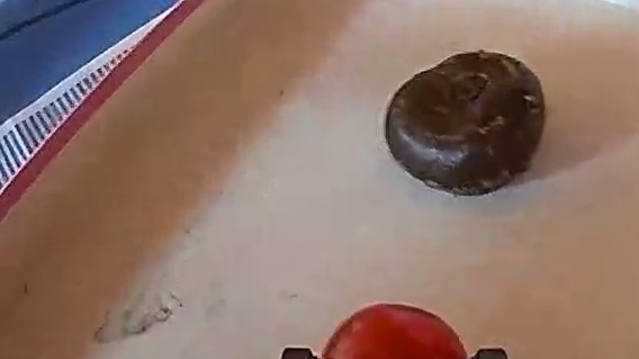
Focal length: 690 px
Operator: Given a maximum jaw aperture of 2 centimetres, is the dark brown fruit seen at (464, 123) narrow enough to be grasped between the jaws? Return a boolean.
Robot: false
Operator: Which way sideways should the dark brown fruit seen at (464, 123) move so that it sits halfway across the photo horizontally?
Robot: left
